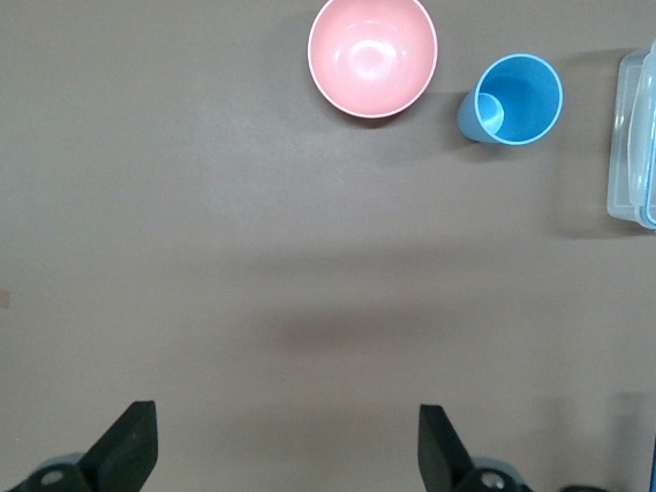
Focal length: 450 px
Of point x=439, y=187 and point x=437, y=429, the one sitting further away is point x=439, y=187.
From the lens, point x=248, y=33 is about 51.4 cm away.
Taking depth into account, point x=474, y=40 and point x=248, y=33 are 26.1 cm apart.
